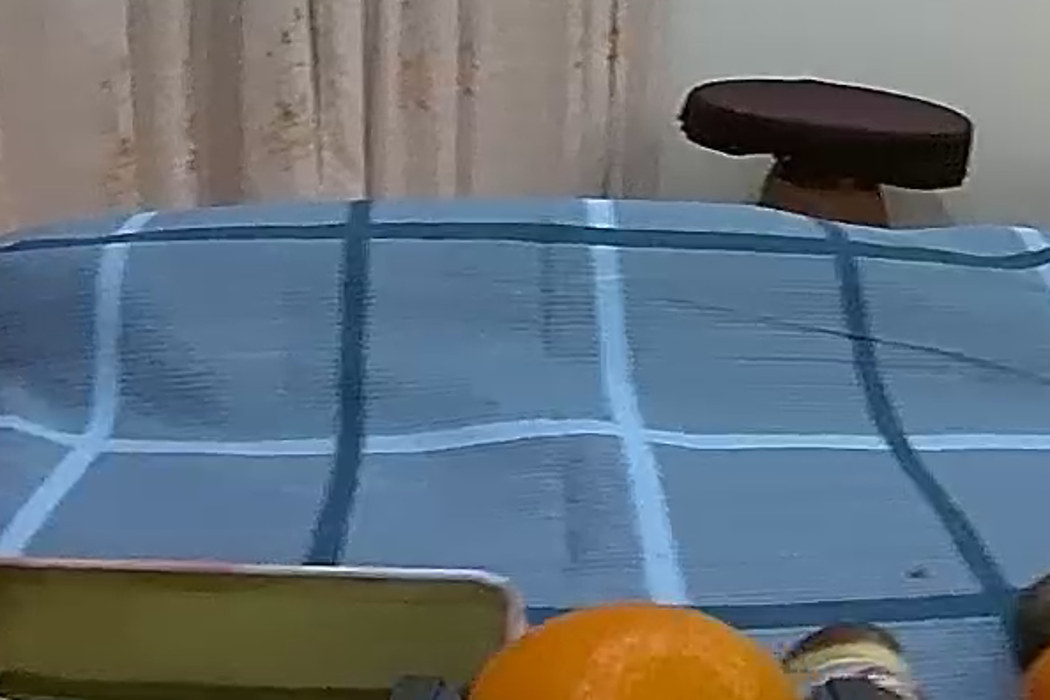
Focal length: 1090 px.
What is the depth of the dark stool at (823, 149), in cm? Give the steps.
True size ≈ 58.6 cm
Opposite edges: (682, 128), (965, 171)
Apparent size = √((965 - 682)² + (171 - 128)²) = 286 px
Depth = focal length · true size / apparent size = 1090 · 58.6 / 286 = 223.3 cm
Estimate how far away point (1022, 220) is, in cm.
255.2
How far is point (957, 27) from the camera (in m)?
2.430
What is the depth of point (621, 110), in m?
2.477
